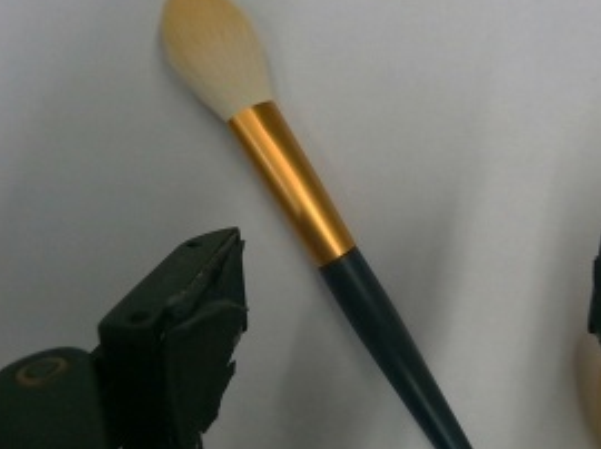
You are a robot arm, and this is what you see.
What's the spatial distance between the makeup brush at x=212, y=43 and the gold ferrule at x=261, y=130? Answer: 0.025 m
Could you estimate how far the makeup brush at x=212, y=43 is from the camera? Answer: 0.123 m
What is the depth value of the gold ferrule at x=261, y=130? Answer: 0.127 m
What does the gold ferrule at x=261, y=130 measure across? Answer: 0.013 m
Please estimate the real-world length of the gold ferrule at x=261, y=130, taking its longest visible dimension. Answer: 0.046 m
